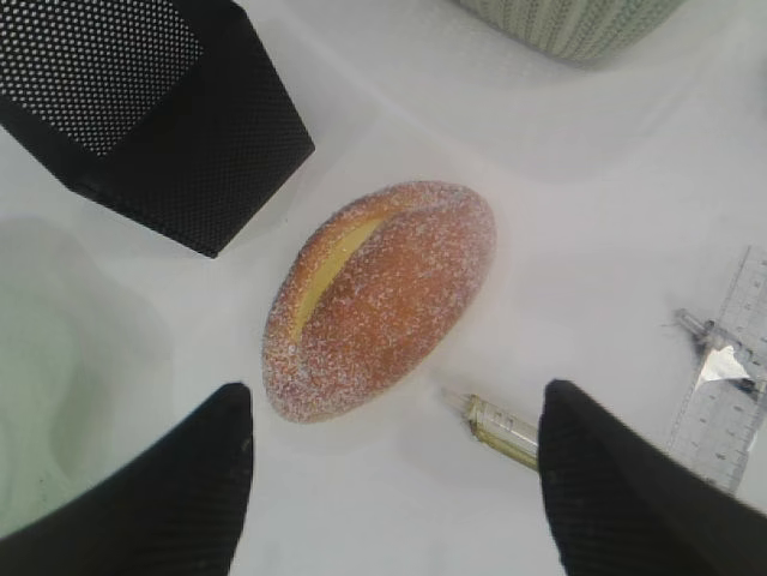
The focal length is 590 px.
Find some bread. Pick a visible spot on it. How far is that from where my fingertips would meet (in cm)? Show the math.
Where the fingertips would meet: at (395, 424), depth ≈ 12.0 cm
Bread: at (387, 275), depth ≈ 19.9 cm
Forward = object depth − fingertip depth = 19.9 − 12.0 = 7.9 cm
Right of the fingertips ≈ -0.1 cm
Down from the fingertips ≈ -3.0 cm
Total distance = √(forward² + right² + down²) = √(7.9² + (-0.1)² + (-3.0)²) = 8.5 cm
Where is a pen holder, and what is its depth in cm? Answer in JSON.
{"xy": [577, 30], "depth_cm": 23.8}
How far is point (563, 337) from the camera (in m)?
0.25
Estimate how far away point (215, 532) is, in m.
0.10
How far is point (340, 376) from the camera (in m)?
0.20
